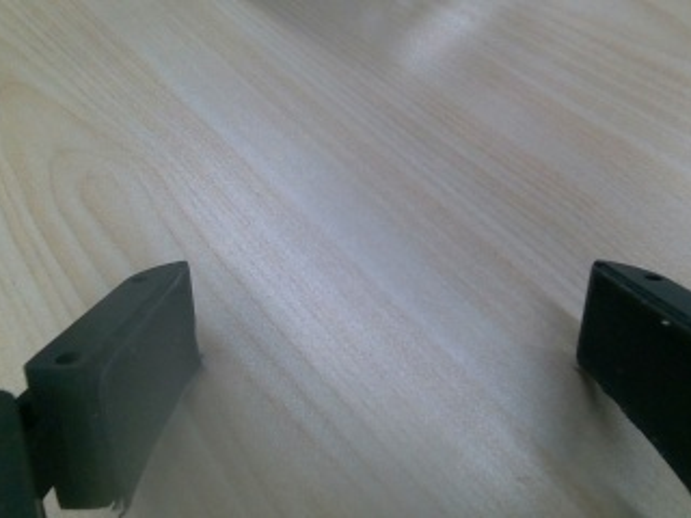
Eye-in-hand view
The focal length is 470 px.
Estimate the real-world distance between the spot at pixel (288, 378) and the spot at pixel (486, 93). 9.8 centimetres
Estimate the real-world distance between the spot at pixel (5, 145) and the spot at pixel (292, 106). 8.0 centimetres
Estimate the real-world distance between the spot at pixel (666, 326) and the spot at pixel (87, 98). 15.2 centimetres
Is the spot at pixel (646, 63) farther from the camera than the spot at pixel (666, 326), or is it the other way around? The spot at pixel (646, 63)
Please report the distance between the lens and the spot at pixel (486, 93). 13.6 centimetres
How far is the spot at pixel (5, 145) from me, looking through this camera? 12.9 centimetres
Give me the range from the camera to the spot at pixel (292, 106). 13.4 centimetres
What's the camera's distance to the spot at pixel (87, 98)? 13.7 centimetres
